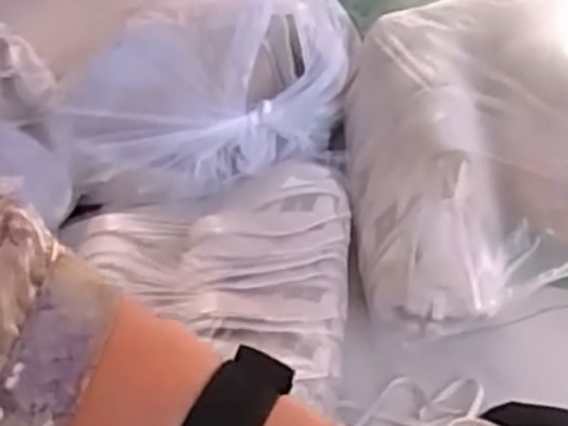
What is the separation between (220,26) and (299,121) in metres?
0.167

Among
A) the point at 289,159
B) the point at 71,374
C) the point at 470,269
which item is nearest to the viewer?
the point at 71,374

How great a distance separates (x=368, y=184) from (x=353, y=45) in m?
0.204

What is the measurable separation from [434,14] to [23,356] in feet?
2.509

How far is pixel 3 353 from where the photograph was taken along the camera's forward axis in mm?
256

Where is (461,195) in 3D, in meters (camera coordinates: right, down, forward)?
(0.177, -0.018, 0.881)

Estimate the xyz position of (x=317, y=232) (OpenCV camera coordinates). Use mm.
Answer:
(34, 19, 883)

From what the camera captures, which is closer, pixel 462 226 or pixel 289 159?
pixel 462 226

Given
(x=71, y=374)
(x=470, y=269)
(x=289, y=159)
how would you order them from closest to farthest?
(x=71, y=374), (x=470, y=269), (x=289, y=159)

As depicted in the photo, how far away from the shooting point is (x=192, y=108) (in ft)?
3.043

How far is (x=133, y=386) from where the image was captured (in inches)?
10.56

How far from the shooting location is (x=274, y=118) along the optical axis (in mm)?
945

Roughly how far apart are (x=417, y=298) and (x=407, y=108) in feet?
0.636

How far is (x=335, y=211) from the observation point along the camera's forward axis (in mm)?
919

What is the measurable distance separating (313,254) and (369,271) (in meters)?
0.070

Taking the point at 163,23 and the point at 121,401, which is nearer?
the point at 121,401

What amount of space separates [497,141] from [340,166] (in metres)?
0.200

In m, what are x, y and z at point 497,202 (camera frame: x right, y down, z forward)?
(0.209, -0.010, 0.866)

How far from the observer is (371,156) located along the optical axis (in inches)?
37.66

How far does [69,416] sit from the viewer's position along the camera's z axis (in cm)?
26.2

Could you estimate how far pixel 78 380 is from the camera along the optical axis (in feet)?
0.865

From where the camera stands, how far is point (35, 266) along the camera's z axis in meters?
0.273
